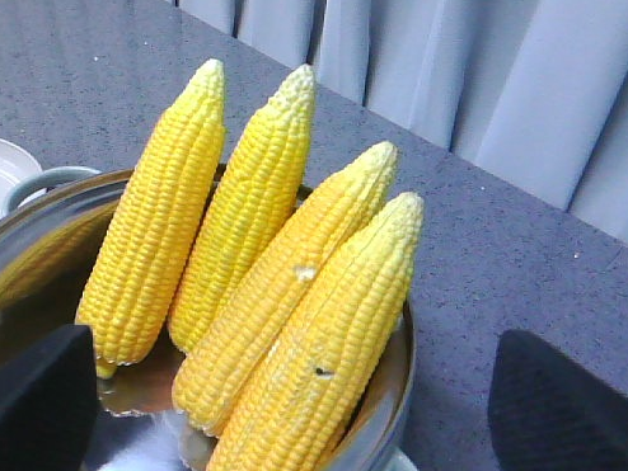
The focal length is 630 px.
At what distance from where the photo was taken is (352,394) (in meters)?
0.292

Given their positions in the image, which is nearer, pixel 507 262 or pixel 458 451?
pixel 458 451

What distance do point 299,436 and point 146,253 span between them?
13.2 cm

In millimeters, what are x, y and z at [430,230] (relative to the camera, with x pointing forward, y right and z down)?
(574, 106, -5)

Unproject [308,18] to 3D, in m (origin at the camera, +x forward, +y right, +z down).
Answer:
(0.727, -0.007, -0.254)

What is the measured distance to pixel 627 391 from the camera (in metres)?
0.465

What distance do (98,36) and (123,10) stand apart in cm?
8.3

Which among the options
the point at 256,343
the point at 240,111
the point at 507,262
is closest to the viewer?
the point at 256,343

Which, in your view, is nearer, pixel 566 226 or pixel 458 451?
pixel 458 451

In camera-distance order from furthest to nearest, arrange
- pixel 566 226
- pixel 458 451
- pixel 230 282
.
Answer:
pixel 566 226, pixel 458 451, pixel 230 282

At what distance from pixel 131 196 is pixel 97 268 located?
0.047 m

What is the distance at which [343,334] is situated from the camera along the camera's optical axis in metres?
0.288

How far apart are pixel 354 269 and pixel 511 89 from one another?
1.210 ft

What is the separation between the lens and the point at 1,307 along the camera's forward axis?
0.335 meters

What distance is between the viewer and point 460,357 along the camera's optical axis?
0.474 metres

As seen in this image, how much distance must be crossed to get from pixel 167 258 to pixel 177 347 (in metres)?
0.064

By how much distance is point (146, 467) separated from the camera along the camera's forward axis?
0.347 metres

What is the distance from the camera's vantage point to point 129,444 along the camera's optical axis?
1.164 feet

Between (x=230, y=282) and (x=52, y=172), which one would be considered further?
(x=52, y=172)

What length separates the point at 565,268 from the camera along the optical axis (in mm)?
554

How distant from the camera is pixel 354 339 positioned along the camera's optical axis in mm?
288

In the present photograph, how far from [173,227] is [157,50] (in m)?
0.502

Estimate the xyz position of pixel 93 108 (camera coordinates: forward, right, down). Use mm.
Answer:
(673, -238, -138)
